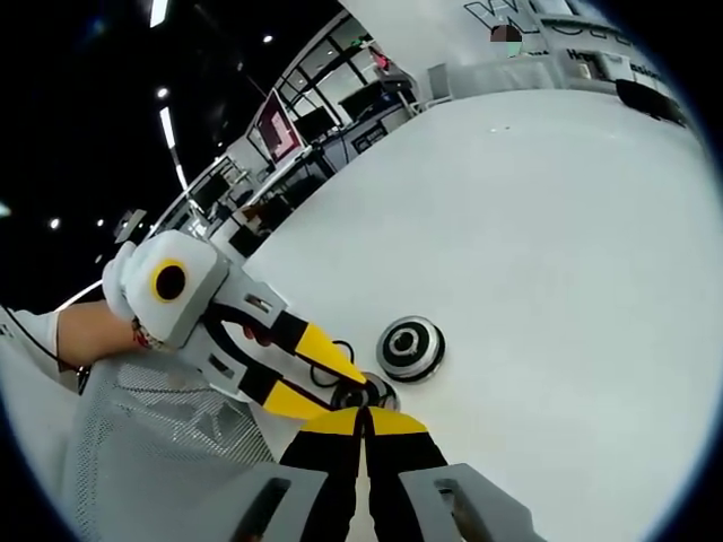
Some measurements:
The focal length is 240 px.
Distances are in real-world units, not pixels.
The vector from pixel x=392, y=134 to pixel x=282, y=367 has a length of thirty-one inches.
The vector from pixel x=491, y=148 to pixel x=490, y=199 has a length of six inches.
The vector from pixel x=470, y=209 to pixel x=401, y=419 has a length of nine inches.
